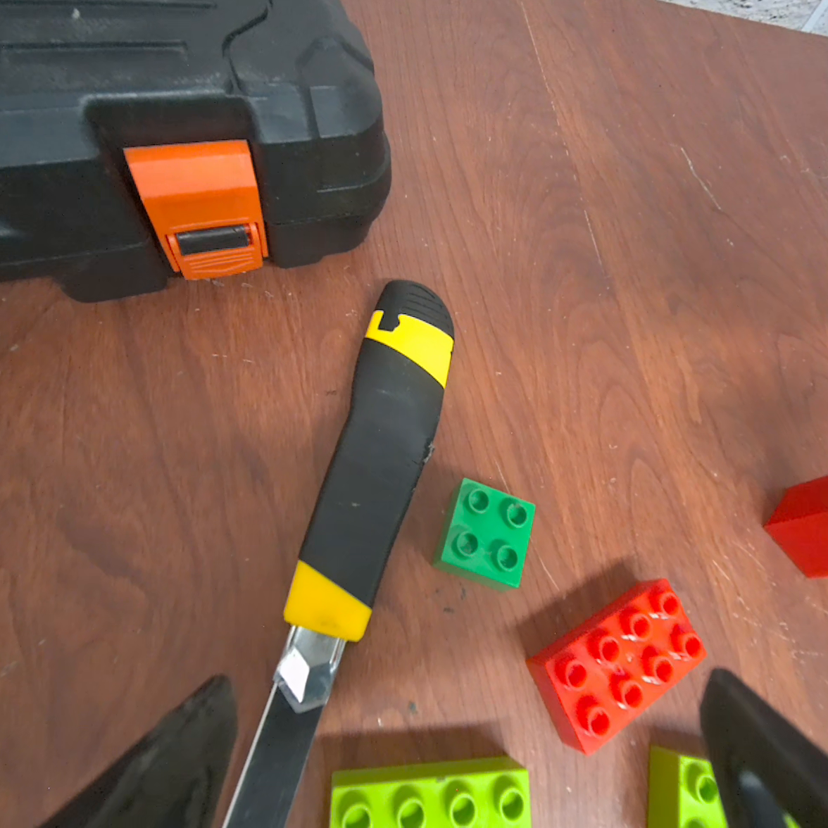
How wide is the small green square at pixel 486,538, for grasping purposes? Close to 0.033 meters.
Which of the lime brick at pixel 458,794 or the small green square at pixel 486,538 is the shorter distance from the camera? Pretty sure it's the lime brick.
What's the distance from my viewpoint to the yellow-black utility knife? Maybe 0.184 meters.
